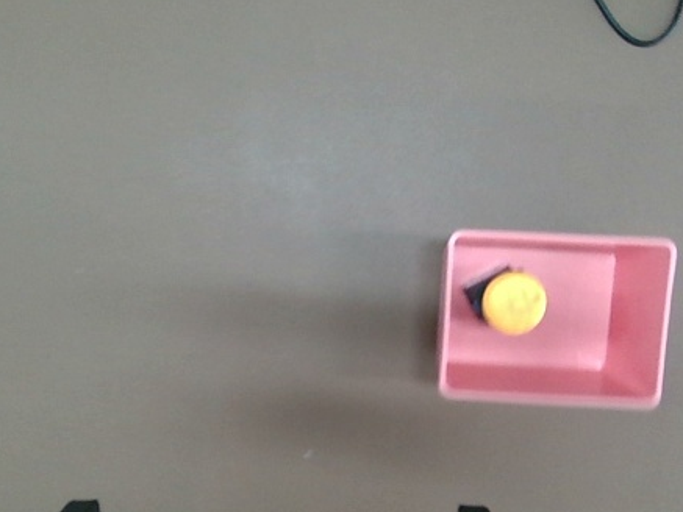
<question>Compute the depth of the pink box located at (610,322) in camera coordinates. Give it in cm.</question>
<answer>roughly 46.0 cm</answer>
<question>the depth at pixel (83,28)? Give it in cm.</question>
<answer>roughly 45.8 cm</answer>
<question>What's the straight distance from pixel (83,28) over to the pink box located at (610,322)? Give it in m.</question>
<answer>roughly 0.454 m</answer>
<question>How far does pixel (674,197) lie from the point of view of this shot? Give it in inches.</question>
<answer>roughly 18.0 in</answer>
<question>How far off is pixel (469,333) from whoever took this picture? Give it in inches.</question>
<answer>roughly 18.2 in</answer>
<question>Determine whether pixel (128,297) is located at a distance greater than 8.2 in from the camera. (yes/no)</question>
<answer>yes</answer>
